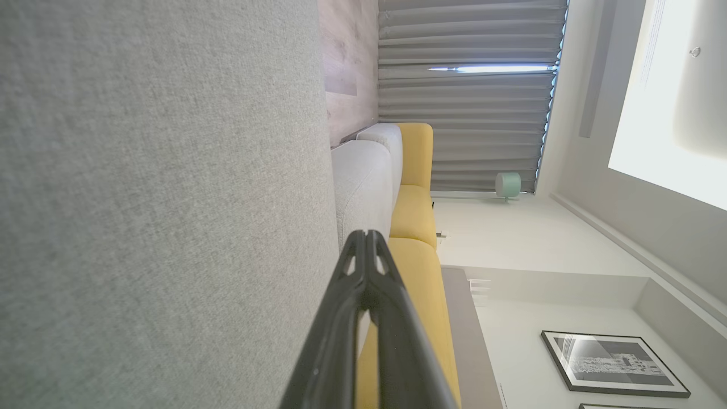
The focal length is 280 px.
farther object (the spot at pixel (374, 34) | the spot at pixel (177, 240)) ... The spot at pixel (374, 34)
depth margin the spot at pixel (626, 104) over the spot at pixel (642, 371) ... 3 feet
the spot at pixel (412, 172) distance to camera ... 9 feet
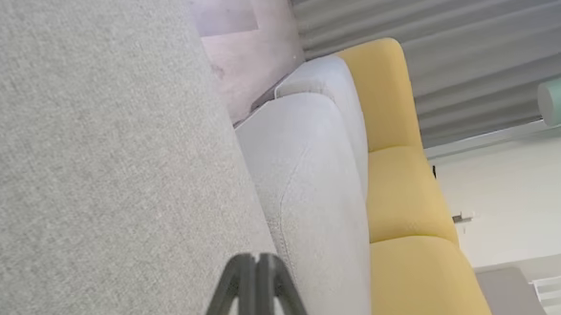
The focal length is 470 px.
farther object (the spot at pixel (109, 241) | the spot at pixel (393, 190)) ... The spot at pixel (393, 190)
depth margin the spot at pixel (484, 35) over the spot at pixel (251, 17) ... 4 feet
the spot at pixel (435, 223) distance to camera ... 6 feet
